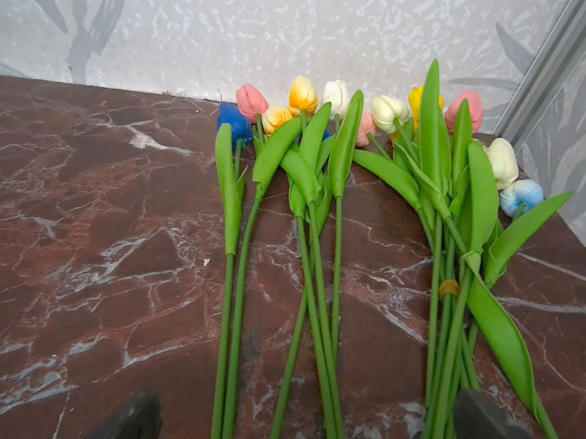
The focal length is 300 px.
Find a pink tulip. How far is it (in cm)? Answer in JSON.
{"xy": [250, 100], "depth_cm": 33.2}
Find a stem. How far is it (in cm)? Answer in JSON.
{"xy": [248, 232], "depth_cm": 23.2}
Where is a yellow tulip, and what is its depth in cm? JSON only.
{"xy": [304, 94], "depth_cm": 30.2}
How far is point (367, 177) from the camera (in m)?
0.31
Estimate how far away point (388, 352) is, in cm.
19.3
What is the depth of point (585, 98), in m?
0.35
